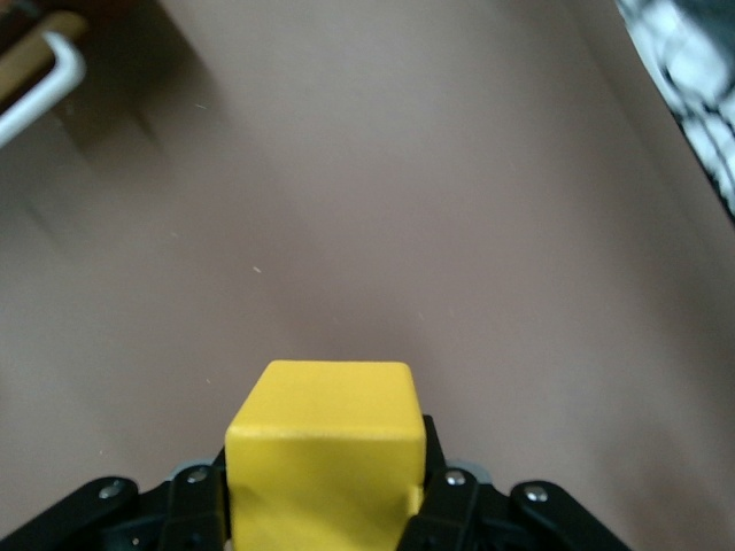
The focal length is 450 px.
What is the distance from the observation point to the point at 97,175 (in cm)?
50.1

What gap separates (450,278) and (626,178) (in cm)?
21.3

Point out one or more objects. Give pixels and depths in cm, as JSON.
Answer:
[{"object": "handle", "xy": [46, 80], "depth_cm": 38.4}, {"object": "block", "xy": [322, 459], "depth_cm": 11.7}]

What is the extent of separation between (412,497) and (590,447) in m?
0.480

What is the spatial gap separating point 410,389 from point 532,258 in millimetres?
380

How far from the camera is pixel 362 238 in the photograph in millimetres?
493

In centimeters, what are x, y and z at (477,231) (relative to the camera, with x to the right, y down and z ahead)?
(11.6, -5.0, 48.5)

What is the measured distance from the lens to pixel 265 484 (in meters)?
0.118

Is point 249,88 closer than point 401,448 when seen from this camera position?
No

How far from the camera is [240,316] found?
0.513 m

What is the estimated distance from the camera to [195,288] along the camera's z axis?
0.511 m

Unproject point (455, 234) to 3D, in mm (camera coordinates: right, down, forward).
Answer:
(93, -47, 487)

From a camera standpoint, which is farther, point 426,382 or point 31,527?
point 426,382

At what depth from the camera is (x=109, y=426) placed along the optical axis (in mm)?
540

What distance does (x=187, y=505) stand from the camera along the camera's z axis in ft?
0.338

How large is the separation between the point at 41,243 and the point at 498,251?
526mm

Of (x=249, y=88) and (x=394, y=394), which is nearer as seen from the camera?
(x=394, y=394)

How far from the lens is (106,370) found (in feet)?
1.742
